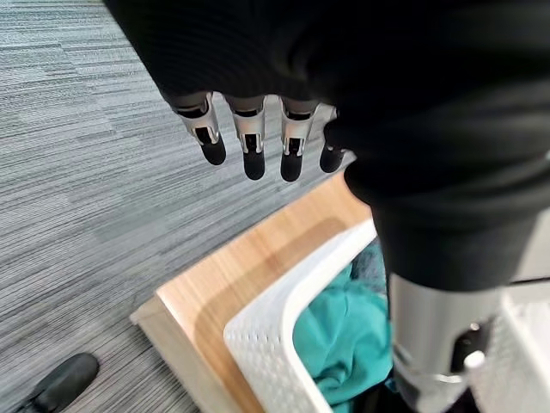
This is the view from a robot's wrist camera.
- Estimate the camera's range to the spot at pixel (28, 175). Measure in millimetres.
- 565 millimetres
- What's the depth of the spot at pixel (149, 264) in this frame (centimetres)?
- 63.0 centimetres
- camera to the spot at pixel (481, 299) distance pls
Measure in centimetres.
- 5.8 centimetres
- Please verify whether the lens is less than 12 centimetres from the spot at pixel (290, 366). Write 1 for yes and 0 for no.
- 0
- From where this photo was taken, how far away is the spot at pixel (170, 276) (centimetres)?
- 64.6 centimetres
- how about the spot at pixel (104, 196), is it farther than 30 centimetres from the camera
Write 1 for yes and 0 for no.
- 1
